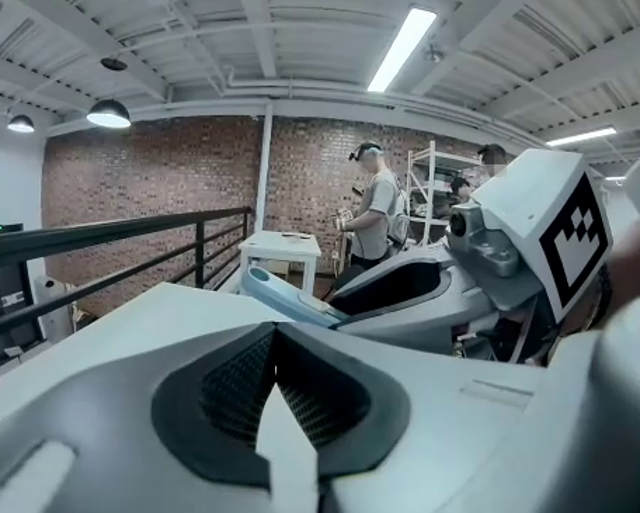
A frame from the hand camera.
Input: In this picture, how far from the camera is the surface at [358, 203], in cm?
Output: 307.5 cm.
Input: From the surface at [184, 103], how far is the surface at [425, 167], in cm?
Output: 388.9 cm.
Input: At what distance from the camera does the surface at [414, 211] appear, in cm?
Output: 303.2 cm.
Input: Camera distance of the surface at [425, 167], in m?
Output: 3.013 m.
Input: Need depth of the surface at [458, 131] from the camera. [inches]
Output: 115.5 in.
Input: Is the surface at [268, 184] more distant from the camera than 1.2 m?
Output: Yes.
